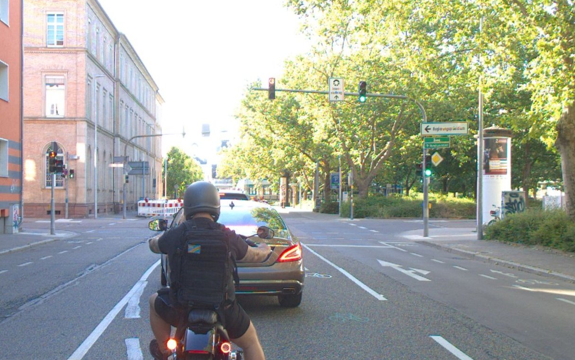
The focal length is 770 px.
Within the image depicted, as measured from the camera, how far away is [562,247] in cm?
2079

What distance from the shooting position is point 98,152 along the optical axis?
52914 millimetres

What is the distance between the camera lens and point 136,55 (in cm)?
6827

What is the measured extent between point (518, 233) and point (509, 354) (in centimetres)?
1695

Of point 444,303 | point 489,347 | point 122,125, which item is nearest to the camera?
point 489,347

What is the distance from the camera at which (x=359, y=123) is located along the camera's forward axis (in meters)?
52.7

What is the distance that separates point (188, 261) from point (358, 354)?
3225 mm

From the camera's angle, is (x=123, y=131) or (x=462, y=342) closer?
(x=462, y=342)

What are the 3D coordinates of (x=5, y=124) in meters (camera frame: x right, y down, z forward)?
(-10.64, -2.02, 28.35)

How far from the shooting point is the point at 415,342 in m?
8.18

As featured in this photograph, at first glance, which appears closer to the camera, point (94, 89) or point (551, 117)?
point (551, 117)

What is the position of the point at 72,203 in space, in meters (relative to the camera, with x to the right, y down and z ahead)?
(-13.51, 1.39, 47.42)

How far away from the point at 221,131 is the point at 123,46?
636 inches

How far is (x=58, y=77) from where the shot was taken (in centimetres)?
4758

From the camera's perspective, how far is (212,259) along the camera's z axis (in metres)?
4.82

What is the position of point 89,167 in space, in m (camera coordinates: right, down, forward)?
(-13.09, -0.78, 49.86)

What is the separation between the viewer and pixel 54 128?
155 ft

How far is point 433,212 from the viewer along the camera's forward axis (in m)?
52.7

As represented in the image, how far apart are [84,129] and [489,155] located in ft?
84.9

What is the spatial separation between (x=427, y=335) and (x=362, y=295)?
3323 millimetres

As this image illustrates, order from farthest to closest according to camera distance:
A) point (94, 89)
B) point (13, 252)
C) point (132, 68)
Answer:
1. point (132, 68)
2. point (94, 89)
3. point (13, 252)

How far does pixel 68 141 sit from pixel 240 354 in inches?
1773
